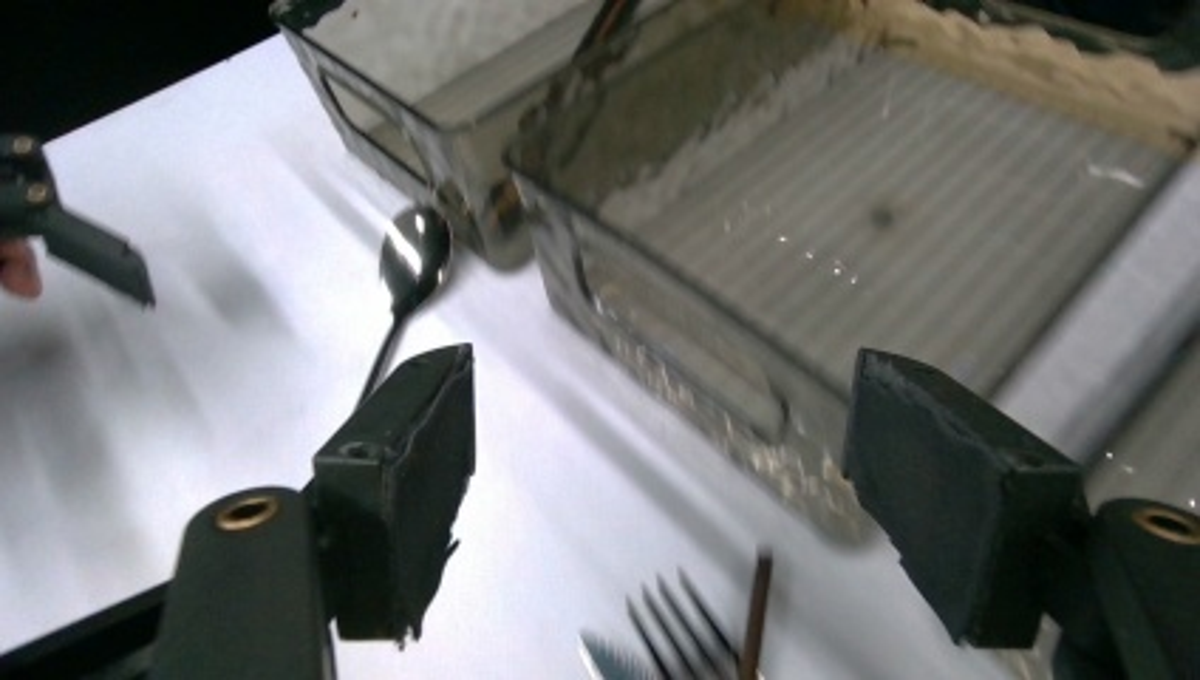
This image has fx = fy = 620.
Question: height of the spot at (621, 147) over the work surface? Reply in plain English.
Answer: Its height is 4.3 cm.

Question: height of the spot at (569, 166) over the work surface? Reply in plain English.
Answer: Its height is 5.1 cm.

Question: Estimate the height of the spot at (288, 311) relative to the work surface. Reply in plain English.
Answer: It's 0.0 cm up.

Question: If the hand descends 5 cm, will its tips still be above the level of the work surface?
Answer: yep

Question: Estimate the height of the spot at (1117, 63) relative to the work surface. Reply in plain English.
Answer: It's 1.8 cm up.

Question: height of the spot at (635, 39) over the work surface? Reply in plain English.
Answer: It's 7.0 cm up.

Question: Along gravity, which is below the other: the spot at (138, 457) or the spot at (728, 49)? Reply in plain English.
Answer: It's the spot at (138, 457).

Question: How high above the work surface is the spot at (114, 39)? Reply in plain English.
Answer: It's 1.6 cm up.

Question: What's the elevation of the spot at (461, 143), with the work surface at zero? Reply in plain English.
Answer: It's 7.1 cm up.

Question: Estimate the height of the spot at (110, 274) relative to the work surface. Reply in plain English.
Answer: Its height is 5.4 cm.

